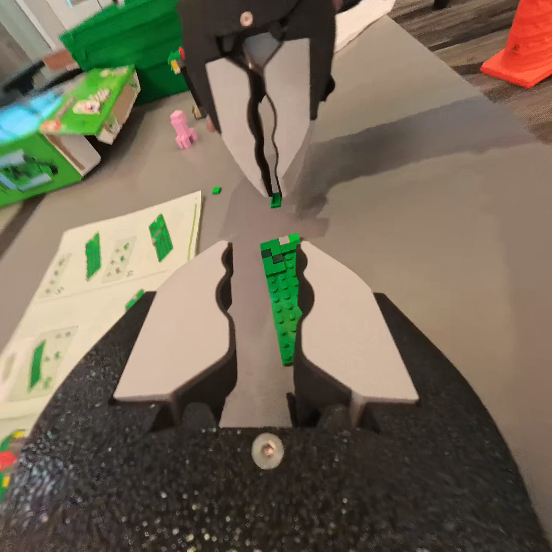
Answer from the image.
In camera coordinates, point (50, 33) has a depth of 2.857 meters.
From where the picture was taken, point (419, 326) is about 0.160 meters away.
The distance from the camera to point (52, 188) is 0.383 meters.
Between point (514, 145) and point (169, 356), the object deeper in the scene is point (514, 145).
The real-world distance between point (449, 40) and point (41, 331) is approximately 2.501 meters.
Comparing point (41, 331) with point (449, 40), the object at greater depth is point (449, 40).
